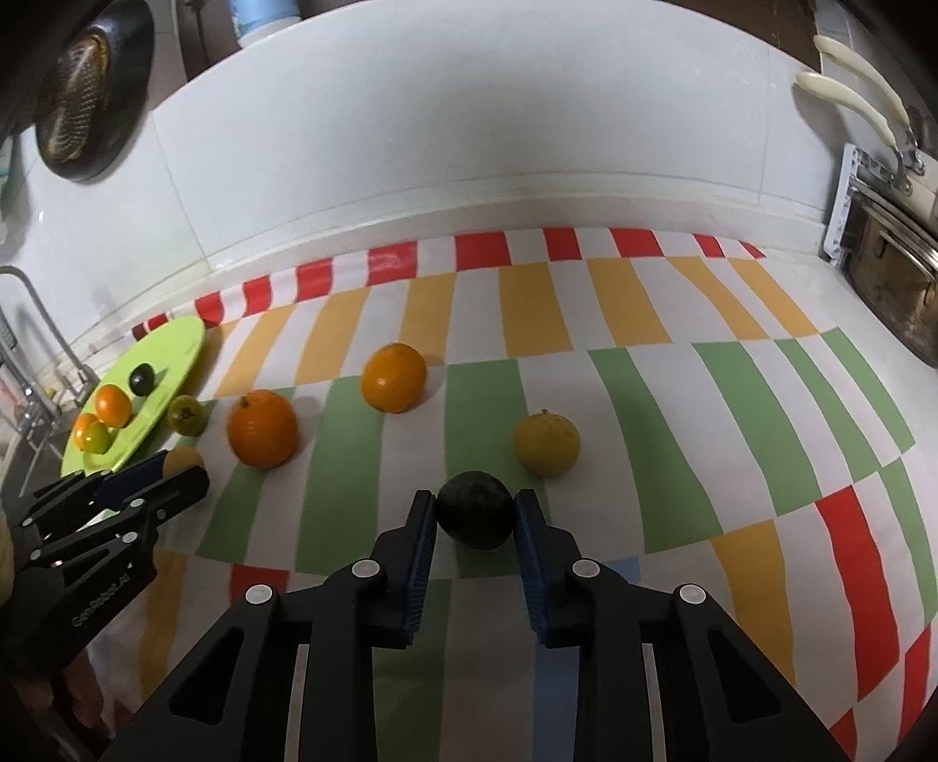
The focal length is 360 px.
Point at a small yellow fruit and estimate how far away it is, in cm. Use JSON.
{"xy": [545, 438], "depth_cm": 13.4}
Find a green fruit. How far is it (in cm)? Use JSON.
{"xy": [187, 416], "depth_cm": 17.6}
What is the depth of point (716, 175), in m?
0.241
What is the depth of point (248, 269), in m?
0.280
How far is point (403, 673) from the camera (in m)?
0.098
